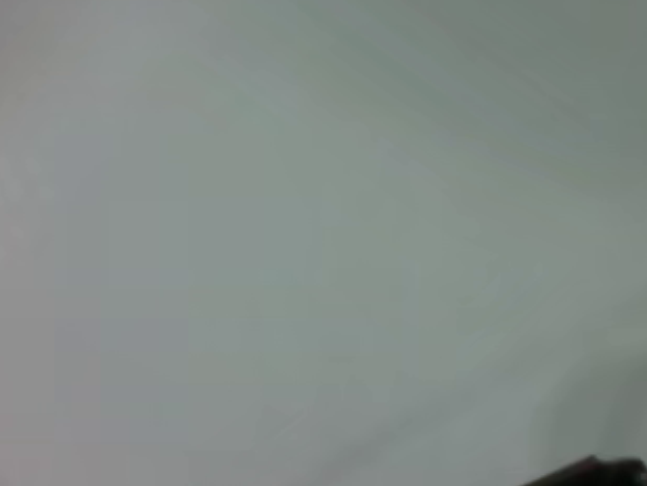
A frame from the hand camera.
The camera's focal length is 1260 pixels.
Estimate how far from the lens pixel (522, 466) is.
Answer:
about 18.7 cm
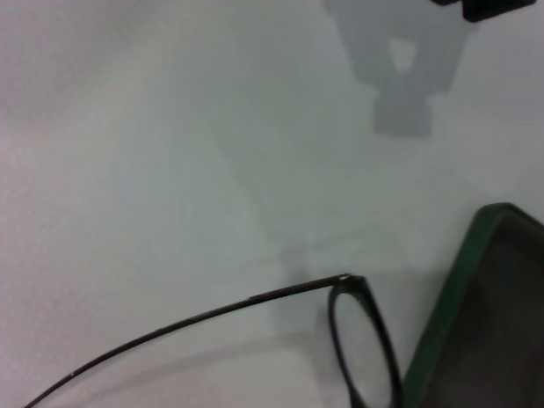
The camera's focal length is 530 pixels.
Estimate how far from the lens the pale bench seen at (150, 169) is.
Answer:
about 21.7 cm
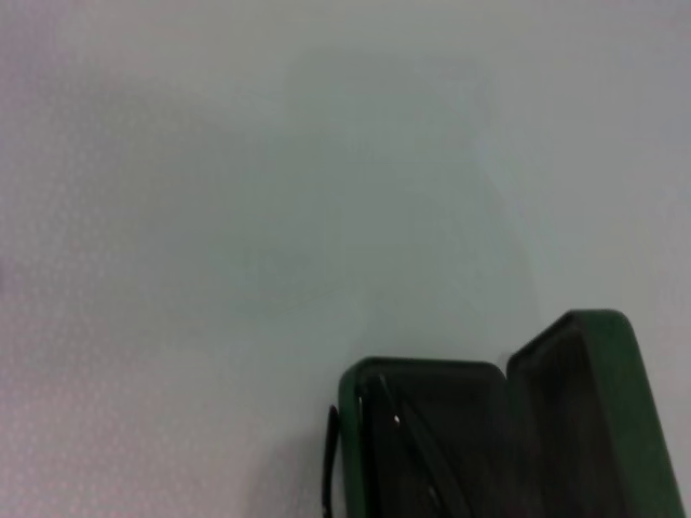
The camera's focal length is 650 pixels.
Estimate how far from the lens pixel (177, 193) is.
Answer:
about 22.7 cm
